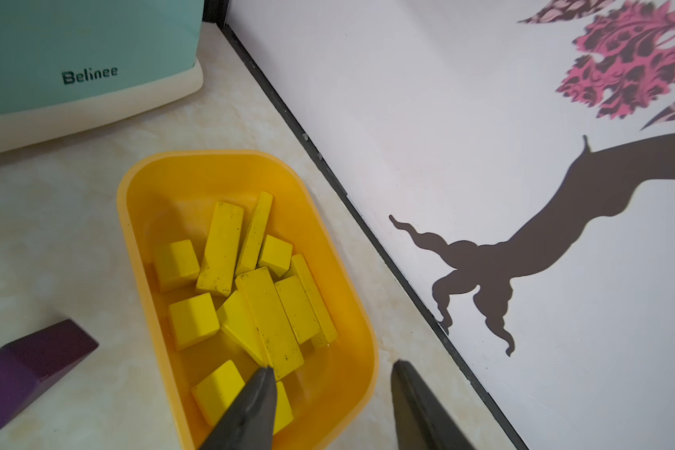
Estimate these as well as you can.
planar end effector move to the orange tub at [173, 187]: 6 in left and 0 in up
tool tip to the orange tub along axis: 7 in
side offset from the fingertips to the purple cube: 7 in left
